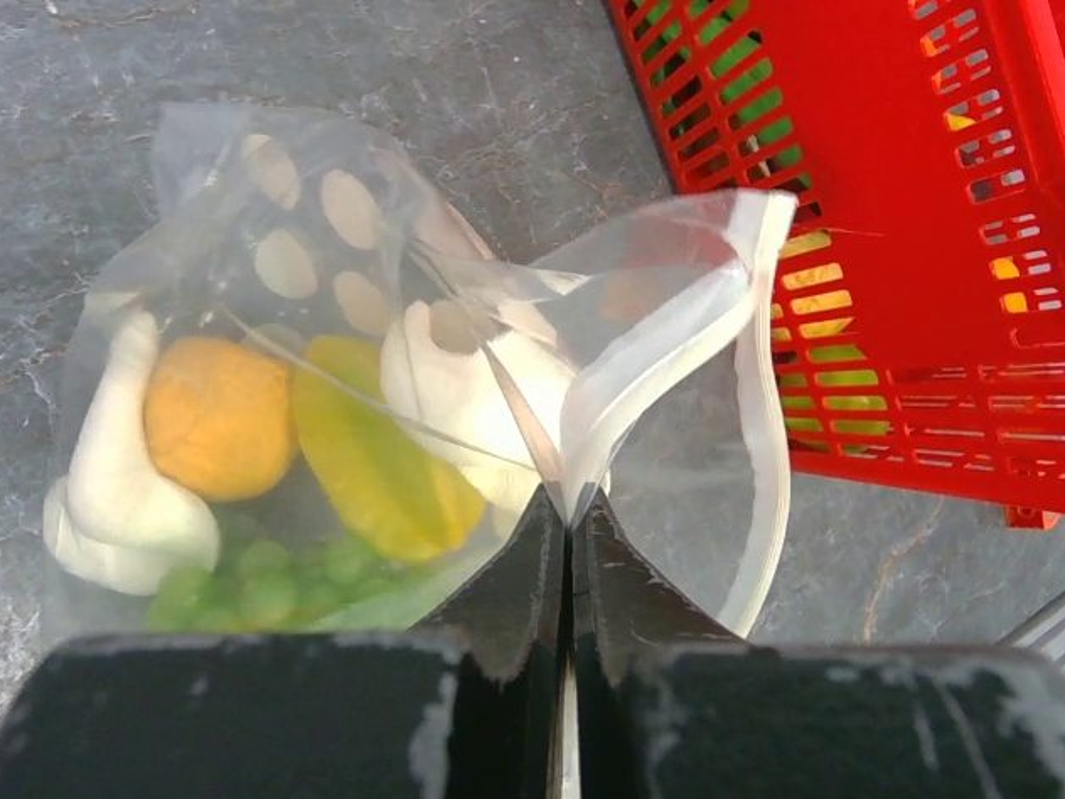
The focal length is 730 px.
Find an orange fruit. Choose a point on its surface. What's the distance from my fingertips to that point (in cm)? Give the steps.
Where the fingertips would meet: pixel (570, 498), depth: about 14.9 cm
Orange fruit: pixel (216, 417), depth: about 28.8 cm
Forward = object depth - fingertip depth = 28.8 - 14.9 = 13.9 cm
Right of the fingertips: about -14.2 cm
Down from the fingertips: about -1.4 cm
Straight-line distance = sqrt(forward^2 + right^2 + down^2) = sqrt(13.9^2 + (-14.2)^2 + (-1.4)^2) = 19.9 cm
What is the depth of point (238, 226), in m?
0.313
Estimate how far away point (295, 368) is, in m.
0.297
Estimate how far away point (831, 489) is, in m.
0.517
